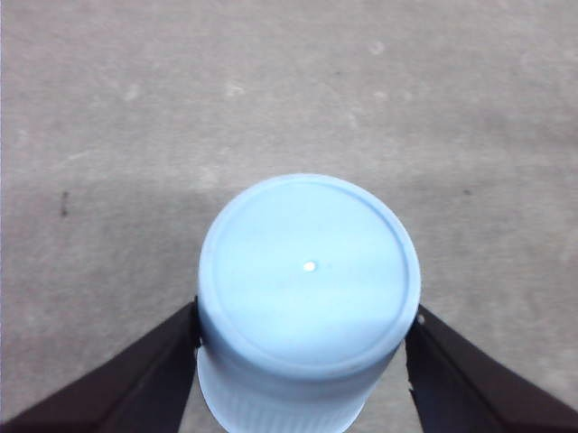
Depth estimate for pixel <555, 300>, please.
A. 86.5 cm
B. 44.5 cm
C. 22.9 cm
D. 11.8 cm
C
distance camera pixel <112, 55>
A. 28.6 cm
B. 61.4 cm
A
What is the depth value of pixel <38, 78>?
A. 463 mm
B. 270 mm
B
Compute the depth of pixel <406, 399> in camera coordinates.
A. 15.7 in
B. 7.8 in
B
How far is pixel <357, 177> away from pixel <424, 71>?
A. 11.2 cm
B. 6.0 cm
A
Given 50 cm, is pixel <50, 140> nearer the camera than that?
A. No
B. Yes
B
